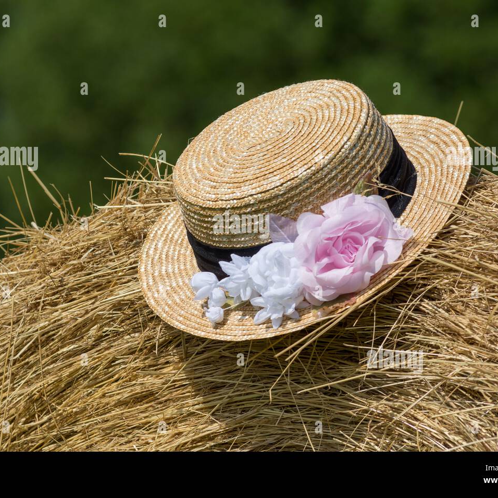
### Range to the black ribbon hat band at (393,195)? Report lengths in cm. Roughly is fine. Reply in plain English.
The black ribbon hat band at (393,195) sits 85 centimeters from the camera.

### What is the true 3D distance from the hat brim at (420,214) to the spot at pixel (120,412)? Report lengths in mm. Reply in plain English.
The hat brim at (420,214) and the spot at pixel (120,412) are 336 millimeters apart.

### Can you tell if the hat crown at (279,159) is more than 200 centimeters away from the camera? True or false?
False

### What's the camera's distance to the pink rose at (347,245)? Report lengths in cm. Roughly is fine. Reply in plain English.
Measured from the camera, the pink rose at (347,245) is 81 centimeters away.

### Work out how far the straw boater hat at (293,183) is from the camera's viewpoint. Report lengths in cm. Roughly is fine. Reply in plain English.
The estimated depth of the straw boater hat at (293,183) from the camera is 83 centimeters.

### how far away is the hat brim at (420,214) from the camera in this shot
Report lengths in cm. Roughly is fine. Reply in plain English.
From where the picture was taken, the hat brim at (420,214) is about 86 centimeters away.

